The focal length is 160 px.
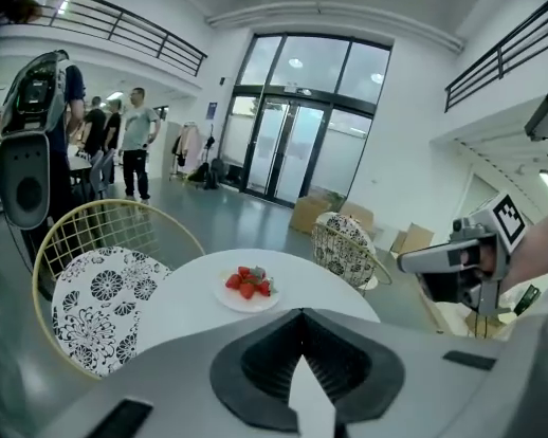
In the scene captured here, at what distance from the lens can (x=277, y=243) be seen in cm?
228.3

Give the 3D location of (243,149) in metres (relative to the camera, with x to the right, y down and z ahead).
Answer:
(-0.816, -1.817, 4.096)

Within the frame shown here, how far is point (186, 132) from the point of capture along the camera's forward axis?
3737 millimetres

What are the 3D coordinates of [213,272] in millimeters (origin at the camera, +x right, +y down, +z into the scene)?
(-143, 121, 355)

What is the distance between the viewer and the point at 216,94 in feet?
12.038

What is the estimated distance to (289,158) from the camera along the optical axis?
12.193ft

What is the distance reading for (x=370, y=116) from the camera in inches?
108.84

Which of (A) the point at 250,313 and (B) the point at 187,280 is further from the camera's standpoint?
(B) the point at 187,280

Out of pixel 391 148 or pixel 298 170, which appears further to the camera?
pixel 298 170

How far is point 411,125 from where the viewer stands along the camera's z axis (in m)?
2.237

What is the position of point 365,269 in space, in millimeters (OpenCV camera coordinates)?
(383, 212, 585)

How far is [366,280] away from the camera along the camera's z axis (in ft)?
1.980

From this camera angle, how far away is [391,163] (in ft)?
8.439

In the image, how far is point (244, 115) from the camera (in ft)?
12.755

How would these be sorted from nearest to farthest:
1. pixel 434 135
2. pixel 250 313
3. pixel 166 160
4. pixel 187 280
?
pixel 250 313 < pixel 187 280 < pixel 434 135 < pixel 166 160

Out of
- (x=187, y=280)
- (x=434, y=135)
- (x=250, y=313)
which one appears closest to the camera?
(x=250, y=313)

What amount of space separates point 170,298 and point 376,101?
13.929 feet

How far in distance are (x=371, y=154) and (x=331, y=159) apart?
2.891 ft

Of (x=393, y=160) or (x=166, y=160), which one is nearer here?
(x=393, y=160)

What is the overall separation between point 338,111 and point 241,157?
2.601m

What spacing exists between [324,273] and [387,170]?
3.218m

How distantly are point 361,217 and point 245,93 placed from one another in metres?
4.184

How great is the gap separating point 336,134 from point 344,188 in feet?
4.018
